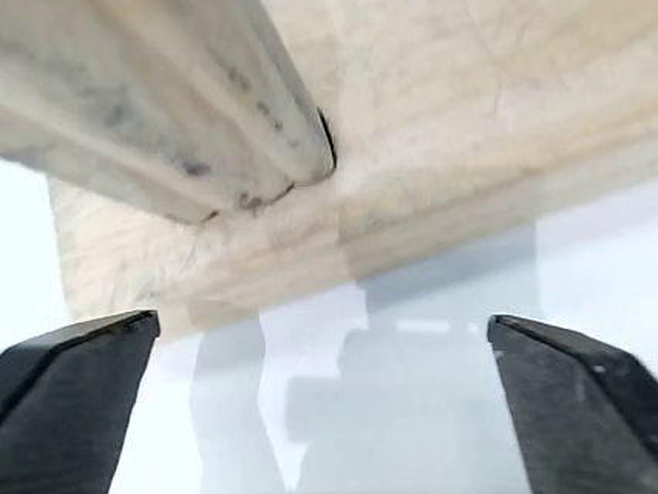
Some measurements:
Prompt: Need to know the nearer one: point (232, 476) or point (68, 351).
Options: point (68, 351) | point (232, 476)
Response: point (68, 351)

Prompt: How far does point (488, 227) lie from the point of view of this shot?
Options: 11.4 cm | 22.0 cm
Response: 11.4 cm

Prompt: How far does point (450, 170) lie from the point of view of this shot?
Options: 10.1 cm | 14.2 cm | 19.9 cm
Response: 10.1 cm

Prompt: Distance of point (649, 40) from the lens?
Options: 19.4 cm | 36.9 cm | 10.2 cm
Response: 10.2 cm

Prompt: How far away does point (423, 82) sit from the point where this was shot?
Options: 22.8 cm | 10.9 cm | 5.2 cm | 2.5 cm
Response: 10.9 cm

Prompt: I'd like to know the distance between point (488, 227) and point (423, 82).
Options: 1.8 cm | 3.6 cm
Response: 3.6 cm

